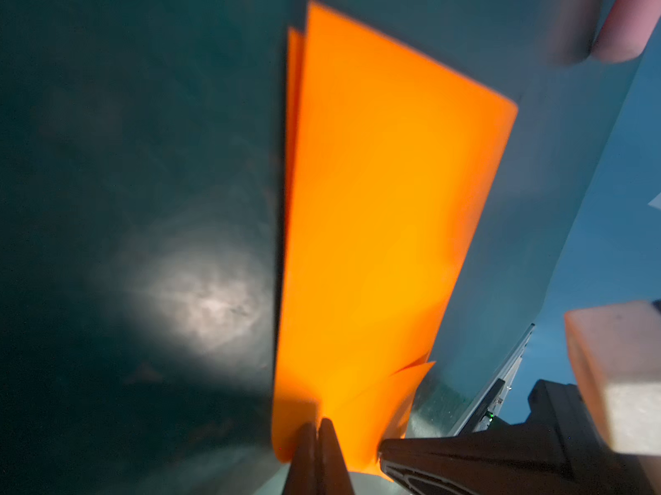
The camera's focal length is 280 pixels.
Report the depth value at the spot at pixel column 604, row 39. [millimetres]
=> Depth: 189 mm.
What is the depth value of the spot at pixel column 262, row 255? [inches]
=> It's roughly 2.4 in from the lens.
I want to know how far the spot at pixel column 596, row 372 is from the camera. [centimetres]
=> It's about 8.4 cm away.
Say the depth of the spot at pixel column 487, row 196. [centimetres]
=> I'd estimate 14.4 cm.
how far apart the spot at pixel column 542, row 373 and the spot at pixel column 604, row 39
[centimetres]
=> The distance is about 57.8 cm.
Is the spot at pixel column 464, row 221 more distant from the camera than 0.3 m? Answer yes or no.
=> no
